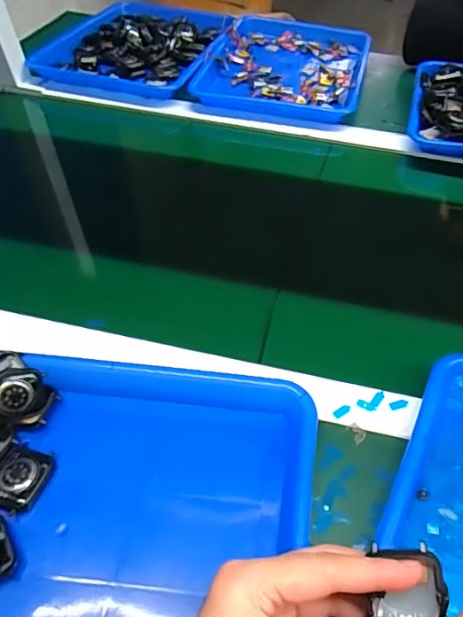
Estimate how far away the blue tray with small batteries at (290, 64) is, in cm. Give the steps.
Endpoints: (204, 58), (363, 82)
True size: about 26.7 cm
Apparent size = sqrt((363 - 204)^2 + (82 - 58)^2) = 161 px
Focal length: about 490 px
Distance = focal length * true size / apparent size = 490 * 26.7 / 161 = 81.3 cm
